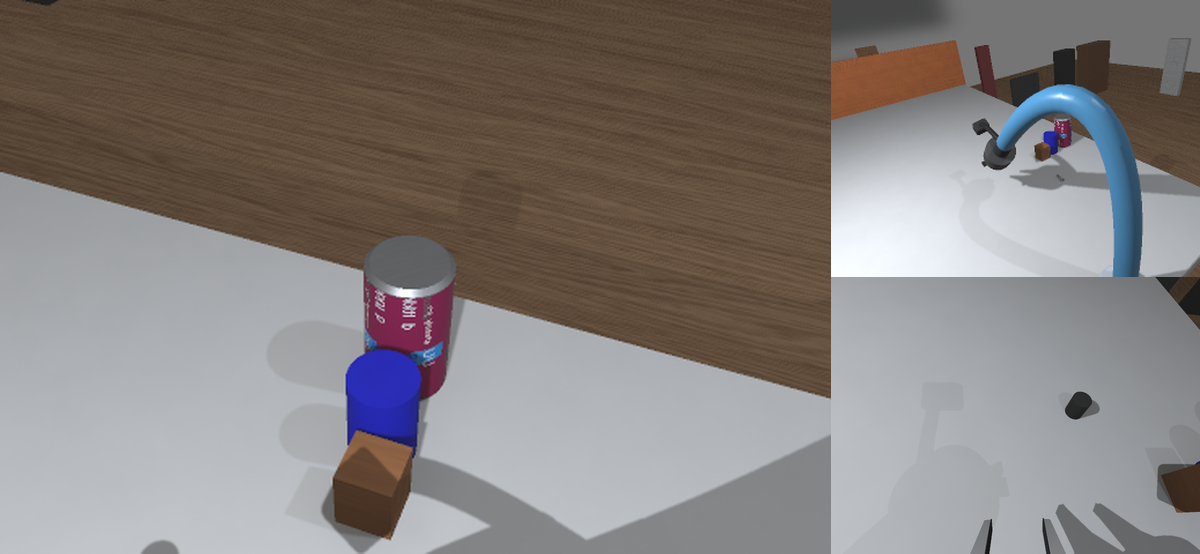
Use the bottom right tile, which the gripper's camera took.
Tell me how far it is between the point at (989,303) and the cap seen at (1078,405).
[a] 2489 millimetres
[b] 592 millimetres
[c] 289 millimetres
[d] 1214 millimetres
[c]
Tell me how far it is between the point at (1053,495) and the point at (971,498).
[a] 183 millimetres
[b] 87 millimetres
[b]
Tell me how far it is between the point at (896,426) and the point at (1071,515).
[a] 128 millimetres
[b] 220 millimetres
[b]
Tell me how far it is between the point at (997,453) and the point at (914,365).
[a] 267 millimetres
[b] 180 millimetres
[b]
camera to the cap seen at (1078,405) distance pls
[a] 153 millimetres
[b] 229 millimetres
[b]
From where this photo was taken, how far away is the point at (1053,495)?
[a] 2037 millimetres
[b] 436 millimetres
[c] 942 millimetres
[d] 202 millimetres
[d]
Is it the case that the point at (896,426) lies farther from the camera than the point at (971,498)?
[a] No
[b] Yes
[b]
